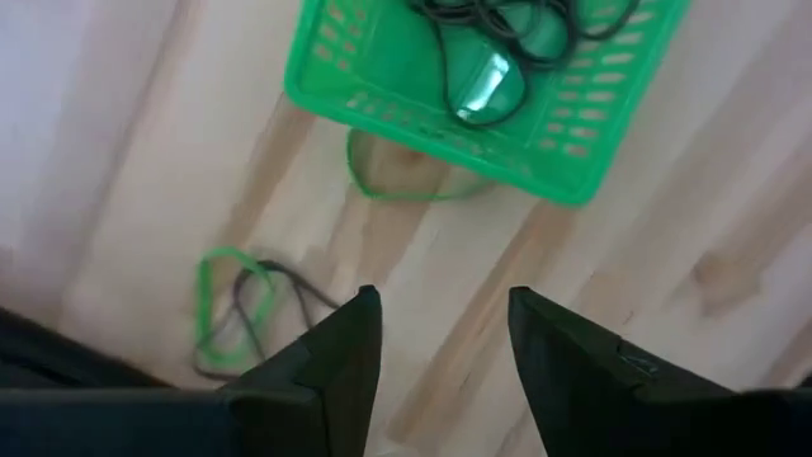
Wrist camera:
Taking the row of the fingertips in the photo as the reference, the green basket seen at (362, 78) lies above it.
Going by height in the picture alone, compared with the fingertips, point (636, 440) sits lower.
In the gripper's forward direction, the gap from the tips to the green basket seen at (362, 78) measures 10.3 cm.
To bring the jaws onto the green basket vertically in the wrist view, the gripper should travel 5.8 cm up.
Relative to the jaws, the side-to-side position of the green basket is 3.2 cm to the left.
